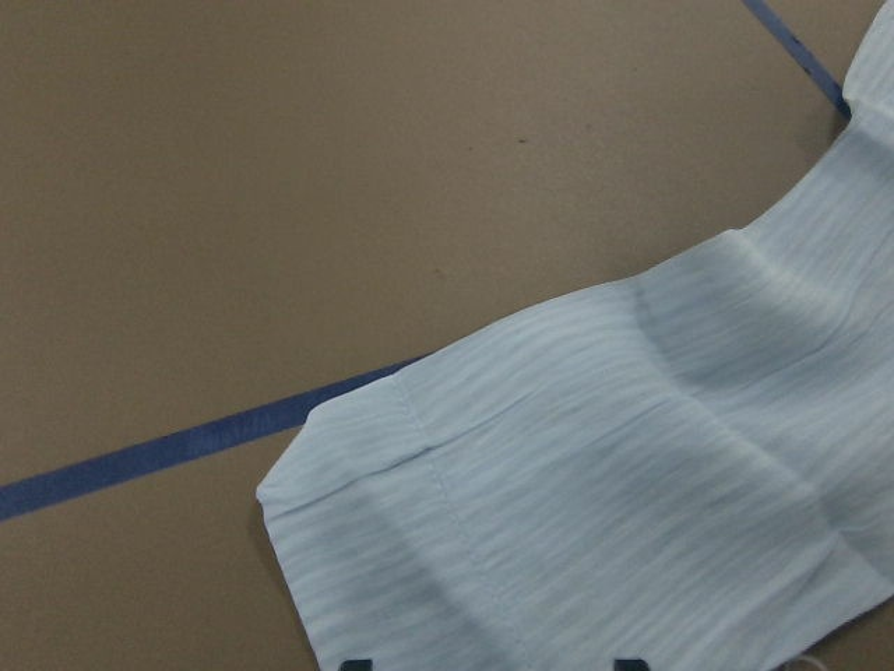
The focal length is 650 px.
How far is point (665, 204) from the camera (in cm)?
24.3
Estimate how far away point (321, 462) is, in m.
0.185
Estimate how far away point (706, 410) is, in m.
0.196
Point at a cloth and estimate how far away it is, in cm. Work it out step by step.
Pixel: (640, 469)
Edges: (576, 292), (820, 637)
Size in pixels = √((820 − 576)² + (637 − 292)²) = 423 px
True size ≈ 11.8 cm
Distance from the camera = focal length × true size ÷ size in pixels = 650 × 11.8 ÷ 423 = 18.1 cm
